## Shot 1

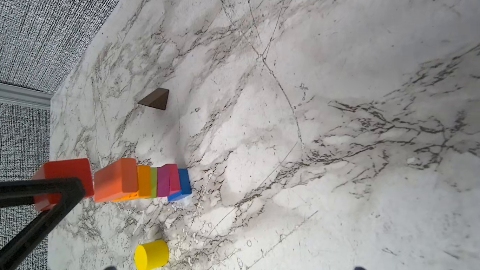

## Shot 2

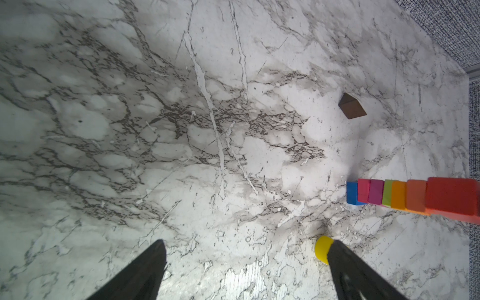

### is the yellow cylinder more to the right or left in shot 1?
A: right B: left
B

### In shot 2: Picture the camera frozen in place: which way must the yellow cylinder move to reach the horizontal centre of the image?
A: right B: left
B

